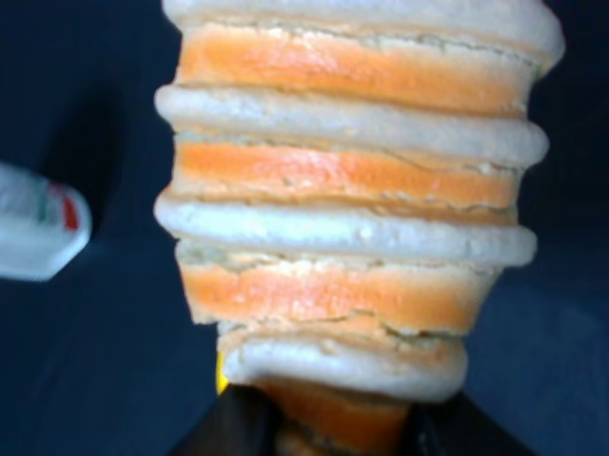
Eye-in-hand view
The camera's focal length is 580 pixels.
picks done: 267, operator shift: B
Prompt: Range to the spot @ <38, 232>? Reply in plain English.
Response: Approximately 0.308 m.

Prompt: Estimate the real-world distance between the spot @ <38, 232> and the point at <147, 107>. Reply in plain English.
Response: I get 0.099 m.

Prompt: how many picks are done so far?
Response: 267 picks

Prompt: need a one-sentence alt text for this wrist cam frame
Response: A large orange and white banded object fills the middle of the view above a dark blue surface, with part of a white item at the left edge.

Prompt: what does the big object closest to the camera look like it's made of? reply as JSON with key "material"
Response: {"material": "unclear, maybe foam or something bread-like"}

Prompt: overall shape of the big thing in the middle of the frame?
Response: ribbed, tapering towards the bottom

